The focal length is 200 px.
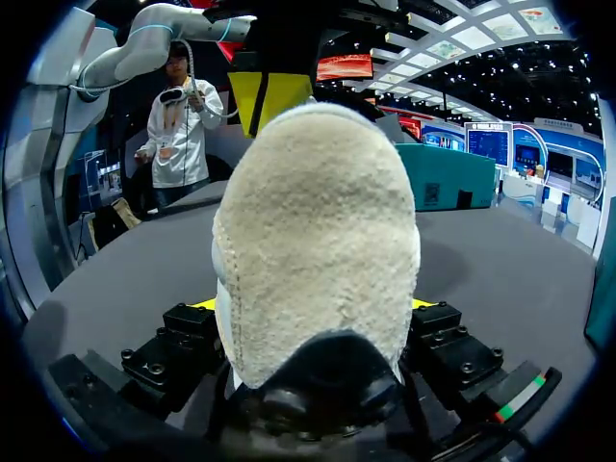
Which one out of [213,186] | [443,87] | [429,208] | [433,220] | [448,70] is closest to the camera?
[433,220]

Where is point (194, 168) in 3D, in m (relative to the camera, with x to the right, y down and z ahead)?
(-0.708, -0.317, 1.058)

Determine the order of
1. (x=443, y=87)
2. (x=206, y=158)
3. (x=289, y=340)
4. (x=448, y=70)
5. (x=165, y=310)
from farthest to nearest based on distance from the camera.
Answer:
(x=443, y=87), (x=448, y=70), (x=206, y=158), (x=165, y=310), (x=289, y=340)

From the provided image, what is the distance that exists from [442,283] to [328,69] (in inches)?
246.33

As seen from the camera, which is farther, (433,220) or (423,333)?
(433,220)

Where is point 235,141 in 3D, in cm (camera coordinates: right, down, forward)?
(-96.3, -99.3, 229.0)

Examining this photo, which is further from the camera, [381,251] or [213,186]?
[213,186]

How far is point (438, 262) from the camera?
7.90 inches

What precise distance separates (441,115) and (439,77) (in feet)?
4.670

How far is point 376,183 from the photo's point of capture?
55 mm

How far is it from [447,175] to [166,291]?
512 millimetres

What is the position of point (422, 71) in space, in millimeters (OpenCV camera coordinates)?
(3540, -4841, 4553)

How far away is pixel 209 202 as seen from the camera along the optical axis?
0.488 meters

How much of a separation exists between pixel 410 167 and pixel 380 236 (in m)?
0.410

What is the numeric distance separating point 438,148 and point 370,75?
6.034 metres

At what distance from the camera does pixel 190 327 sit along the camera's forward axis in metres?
0.062

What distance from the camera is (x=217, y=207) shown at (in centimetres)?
44.4

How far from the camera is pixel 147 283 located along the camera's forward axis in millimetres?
161

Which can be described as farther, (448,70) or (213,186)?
(448,70)

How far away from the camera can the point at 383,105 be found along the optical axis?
5.726 meters

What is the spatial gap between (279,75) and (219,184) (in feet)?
2.622

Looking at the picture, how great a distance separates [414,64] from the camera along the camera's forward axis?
4.315 metres

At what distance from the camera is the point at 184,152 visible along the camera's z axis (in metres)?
0.981
